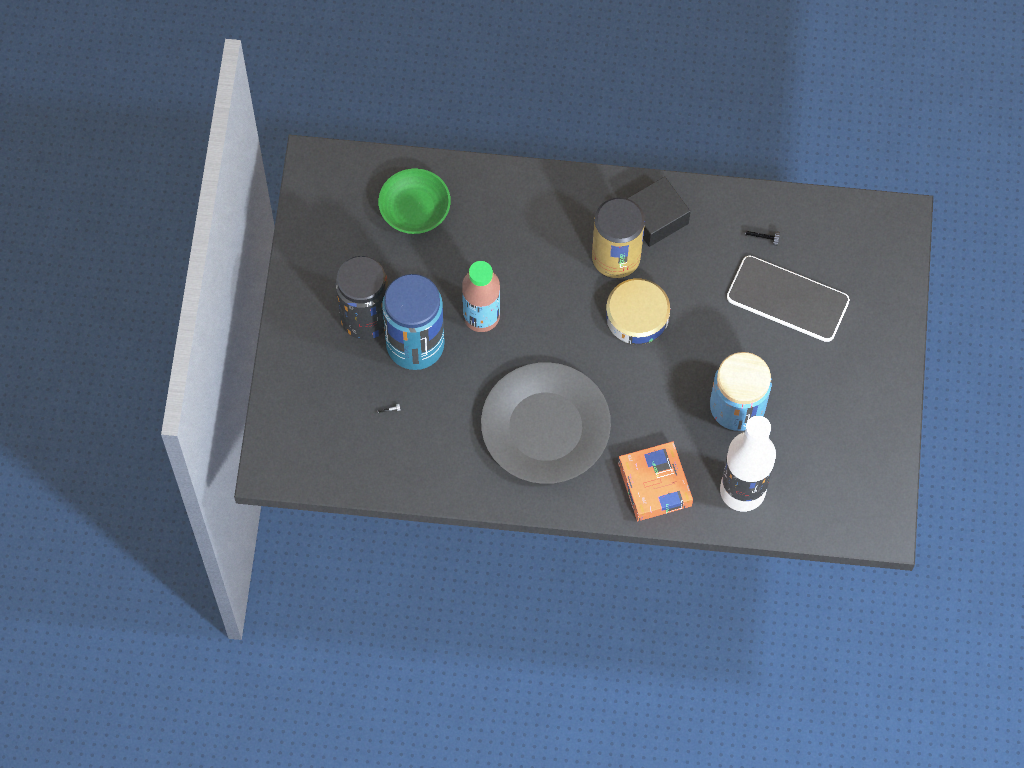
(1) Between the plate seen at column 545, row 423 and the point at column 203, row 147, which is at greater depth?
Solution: the point at column 203, row 147
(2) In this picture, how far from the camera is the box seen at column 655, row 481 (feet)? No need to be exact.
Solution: around 11 ft
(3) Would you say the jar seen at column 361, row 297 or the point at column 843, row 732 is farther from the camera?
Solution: the point at column 843, row 732
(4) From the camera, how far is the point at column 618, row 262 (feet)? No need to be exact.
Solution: around 12 ft
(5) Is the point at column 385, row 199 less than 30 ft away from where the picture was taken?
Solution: yes
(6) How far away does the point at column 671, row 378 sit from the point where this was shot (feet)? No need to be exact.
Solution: around 12 ft
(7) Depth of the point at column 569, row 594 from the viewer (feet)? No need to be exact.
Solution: around 14 ft
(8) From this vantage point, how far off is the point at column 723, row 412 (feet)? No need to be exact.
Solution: around 12 ft
